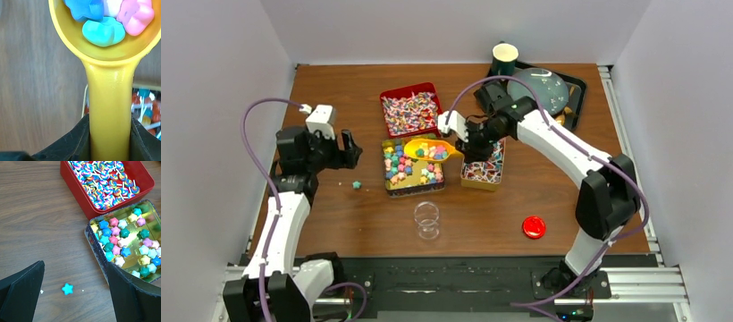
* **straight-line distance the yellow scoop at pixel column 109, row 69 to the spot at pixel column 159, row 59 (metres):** 0.187
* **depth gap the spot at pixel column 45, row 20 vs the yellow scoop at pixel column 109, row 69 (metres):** 0.172
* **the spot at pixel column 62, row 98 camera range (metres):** 0.280
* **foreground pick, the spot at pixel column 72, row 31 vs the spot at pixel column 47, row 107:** spot at pixel column 72, row 31
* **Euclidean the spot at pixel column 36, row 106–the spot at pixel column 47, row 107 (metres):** 0.015
